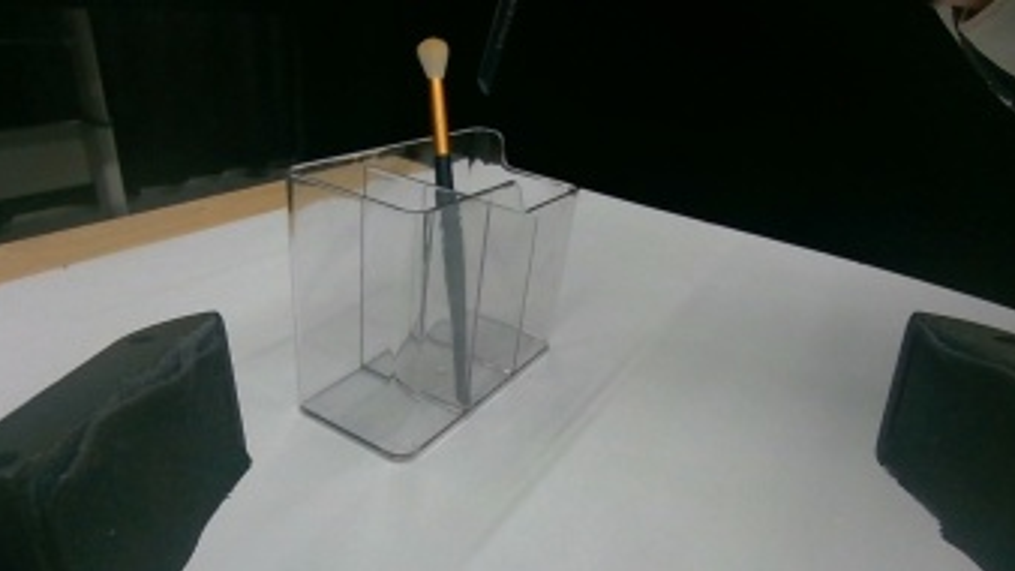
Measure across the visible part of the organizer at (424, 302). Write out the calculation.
Physical size: about 12.6 cm
Edge pixels: (316, 164), (511, 377)
Size in pixels = sqrt((511 - 316)^2 + (377 - 164)^2) = 289 px
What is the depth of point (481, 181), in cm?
32.7
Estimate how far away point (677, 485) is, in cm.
26.3
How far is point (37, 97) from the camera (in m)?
1.69
